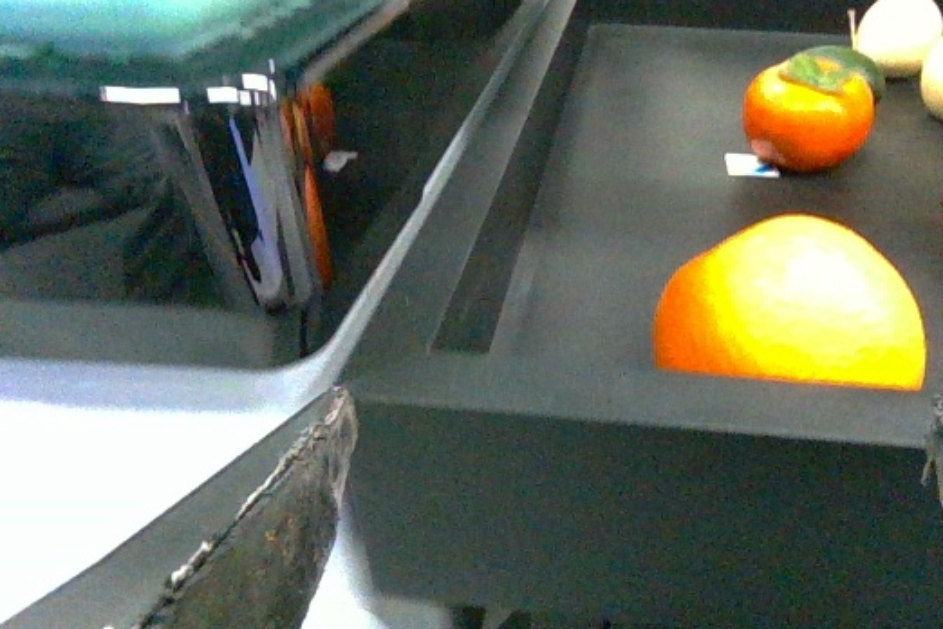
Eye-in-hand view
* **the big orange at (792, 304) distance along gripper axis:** 0.104 metres.
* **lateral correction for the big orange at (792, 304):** Right.
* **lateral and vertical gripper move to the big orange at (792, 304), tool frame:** Right 0.057 metres, down 0.049 metres.
